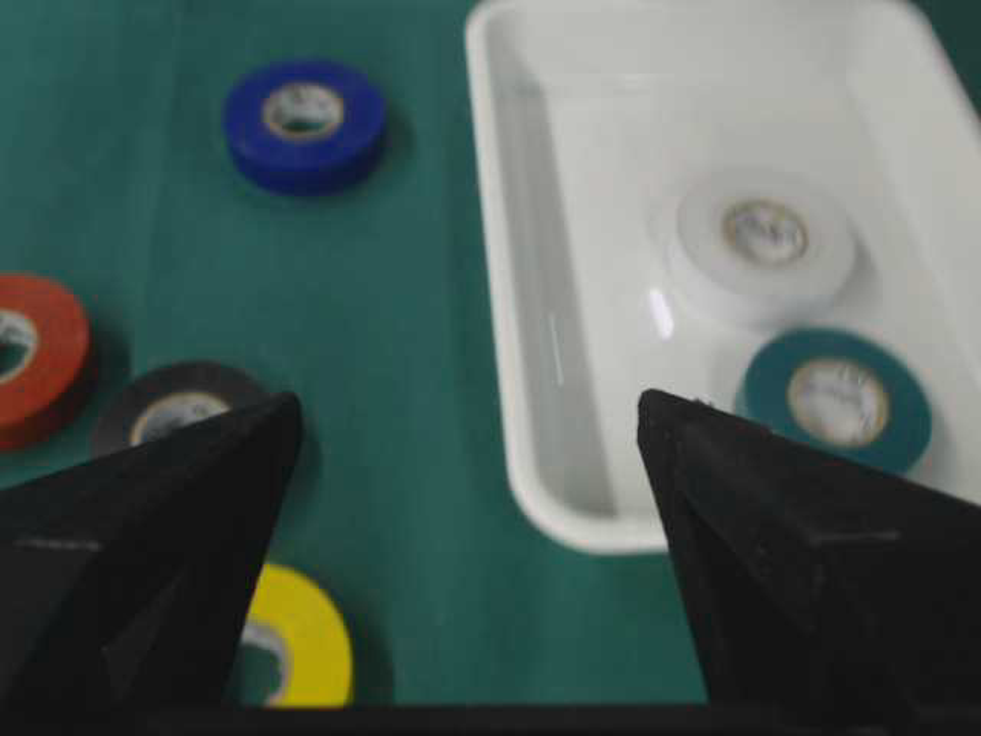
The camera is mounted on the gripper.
gripper opening for the white roll seen at [761, 252] ... 8 centimetres
